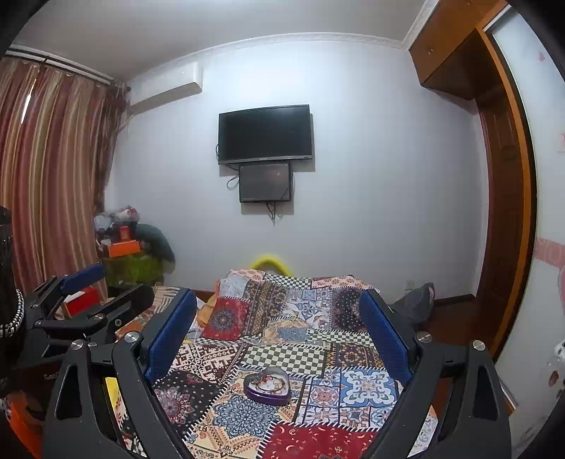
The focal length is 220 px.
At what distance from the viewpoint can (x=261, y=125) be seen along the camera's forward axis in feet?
4.98

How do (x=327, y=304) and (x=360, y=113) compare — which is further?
(x=360, y=113)

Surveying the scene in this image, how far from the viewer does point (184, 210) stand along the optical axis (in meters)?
1.79

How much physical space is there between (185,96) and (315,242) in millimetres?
1788

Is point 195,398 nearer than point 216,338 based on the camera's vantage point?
Yes

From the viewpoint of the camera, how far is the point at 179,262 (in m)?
1.88

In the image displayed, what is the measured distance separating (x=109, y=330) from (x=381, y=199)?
173.8cm

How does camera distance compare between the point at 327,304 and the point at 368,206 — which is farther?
the point at 368,206

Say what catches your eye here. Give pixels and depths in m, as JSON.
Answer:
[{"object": "bed", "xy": [317, 300], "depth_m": 0.942}]

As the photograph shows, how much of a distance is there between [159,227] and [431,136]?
257.6cm

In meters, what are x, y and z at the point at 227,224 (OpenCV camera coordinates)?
(-0.387, -0.078, 1.753)

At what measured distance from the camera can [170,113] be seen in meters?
1.68

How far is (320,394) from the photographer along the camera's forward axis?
1.219ft

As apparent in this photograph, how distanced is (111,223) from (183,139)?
1.00 m

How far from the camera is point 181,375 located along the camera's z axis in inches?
15.77

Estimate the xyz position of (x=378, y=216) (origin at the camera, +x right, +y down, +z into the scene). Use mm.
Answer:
(802, -132, 1556)

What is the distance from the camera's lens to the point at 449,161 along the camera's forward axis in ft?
4.47

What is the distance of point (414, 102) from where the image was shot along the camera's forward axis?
52.50 inches
